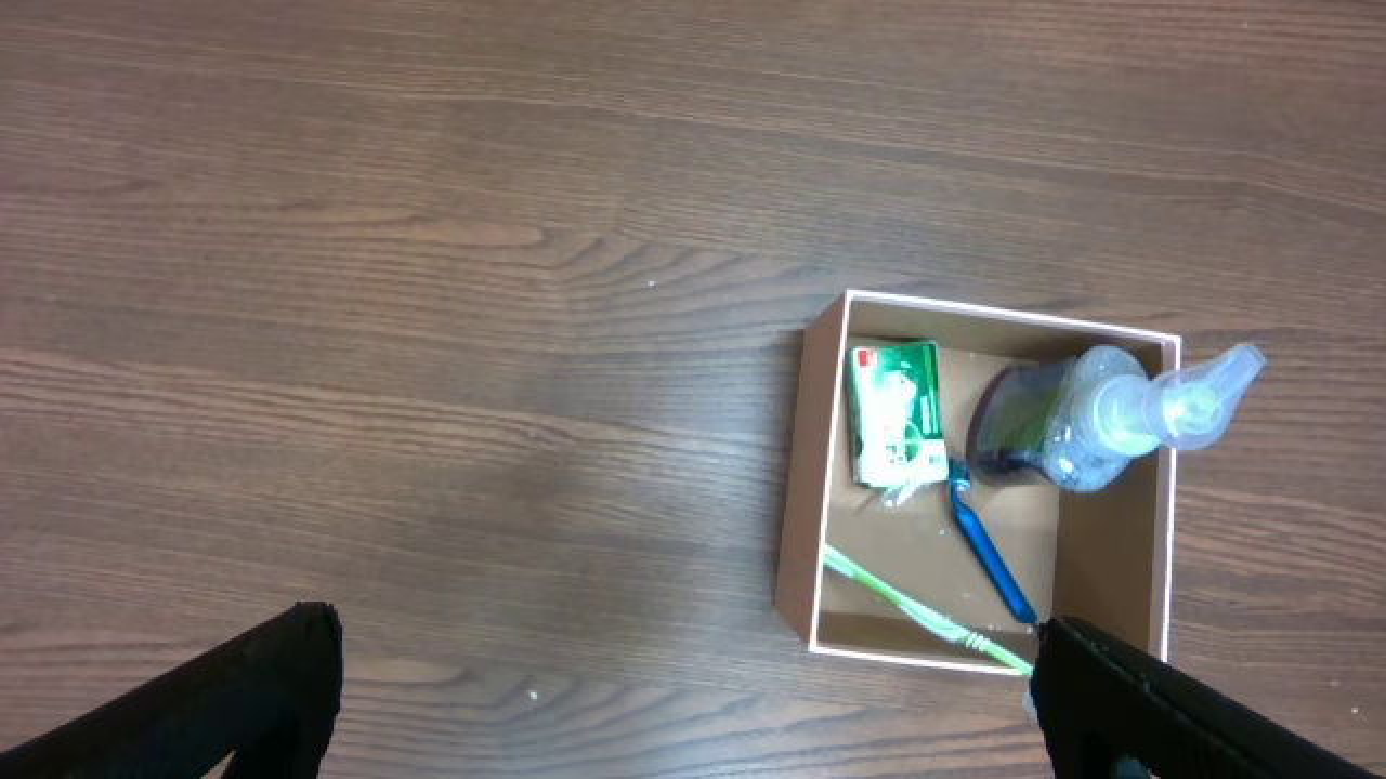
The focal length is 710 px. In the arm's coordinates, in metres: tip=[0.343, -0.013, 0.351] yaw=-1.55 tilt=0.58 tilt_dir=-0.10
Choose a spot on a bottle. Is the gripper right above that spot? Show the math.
Bottle: at (1075, 414)
Going straight down, the gripper lands at: (650, 513)
Offset right in the picture ≈ 0.215 m
Offset up in the picture ≈ 0.056 m
Picture right, in the arm's axes = (cos(yaw), sin(yaw)) = (cos(-1.55), sin(-1.55)) = (0.021, -1.000)
Picture up, in the arm's axes = (-sin(yaw), cos(yaw)) = (1.000, 0.021)
Move = offset right · picture right + offset up · picture up = 0.215 · (0.021, -1.000) + 0.056 · (1.000, 0.021) = (0.061, -0.214) m
New position = tip + move = (0.343, -0.013) + (0.061, -0.214) = (0.404, -0.227) m
Length of the move = √(0.061² + (-0.214)²) = 0.223 m
Lined up (within 0.02 m)? 0.223 ≥ 0.02, so no
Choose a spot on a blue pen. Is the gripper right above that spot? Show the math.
Blue pen: at (960, 474)
Going straight down, the gripper lands at: (650, 513)
Offset right in the picture ≈ 0.204 m
Offset up in the picture ≈ 0.026 m
Picture right, in the arm's axes = (cos(yaw), sin(yaw)) = (cos(-1.55), sin(-1.55)) = (0.021, -1.000)
Picture up, in the arm's axes = (-sin(yaw), cos(yaw)) = (1.000, 0.021)
Move = offset right · picture right + offset up · picture up = 0.204 · (0.021, -1.000) + 0.026 · (1.000, 0.021) = (0.030, -0.203) m
New position = tip + move = (0.343, -0.013) + (0.030, -0.203) = (0.373, -0.216) m
Length of the move = √(0.030² + (-0.203)²) = 0.205 m
Lined up (within 0.02 m)? 0.205 ≥ 0.02, so no
